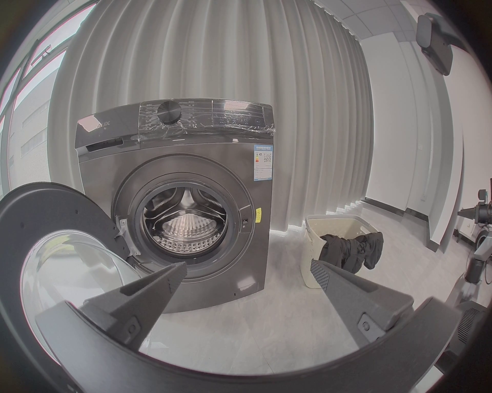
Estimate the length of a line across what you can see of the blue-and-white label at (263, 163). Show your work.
Real size ≈ 10.8 cm
Edge pixels: (263, 145), (263, 180)
Apparent size = 180 - 145 = 35 px
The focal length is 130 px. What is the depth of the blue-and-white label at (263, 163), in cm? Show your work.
Depth = focal length × real size / apparent size = 130 × 10.8 / 35 = 40.1 cm
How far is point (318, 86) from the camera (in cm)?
82.8
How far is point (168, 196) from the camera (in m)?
0.572
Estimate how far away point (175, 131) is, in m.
0.279
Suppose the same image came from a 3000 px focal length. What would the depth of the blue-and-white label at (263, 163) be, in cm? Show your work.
Depth = focal length × real size / apparent size = 3000 × 10.8 / 35 = 925.7 cm
